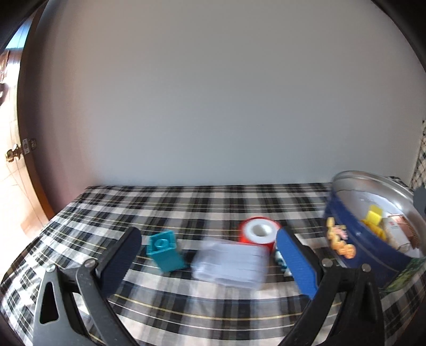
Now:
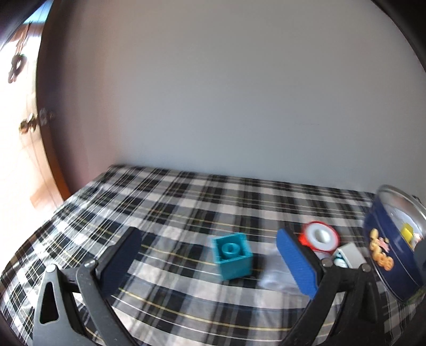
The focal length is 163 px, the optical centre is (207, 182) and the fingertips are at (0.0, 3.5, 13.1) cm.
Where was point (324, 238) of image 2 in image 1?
[265, 232]
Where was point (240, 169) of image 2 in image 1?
[200, 178]
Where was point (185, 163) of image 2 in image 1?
[148, 179]
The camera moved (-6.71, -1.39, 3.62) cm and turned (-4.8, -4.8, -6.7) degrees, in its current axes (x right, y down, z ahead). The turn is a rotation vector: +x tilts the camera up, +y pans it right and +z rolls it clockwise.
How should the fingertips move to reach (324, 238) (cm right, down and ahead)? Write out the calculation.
Same point in image 1: (265, 232)
Lens distortion: too large to triangulate
Depth ≈ 16.5 cm
Right of the camera ≈ 15.4 cm
Down from the camera ≈ 7.5 cm
Offset = (right, down, depth) − fingertips = (15.4, 7.5, 16.5) − (0.0, 3.5, 13.1) = (15.4, 4.0, 3.4) cm
Between the fingers? no
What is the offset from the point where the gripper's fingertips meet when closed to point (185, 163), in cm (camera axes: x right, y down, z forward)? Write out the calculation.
Same point in image 1: (148, 179)
Lens distortion: too large to triangulate
Depth ≈ 37.2 cm
Right of the camera ≈ -5.3 cm
Down from the camera ≈ -4.4 cm
Offset = (right, down, depth) − fingertips = (-5.3, -4.4, 37.2) − (0.0, 3.5, 13.1) = (-5.3, -7.9, 24.1) cm
Between the fingers? no
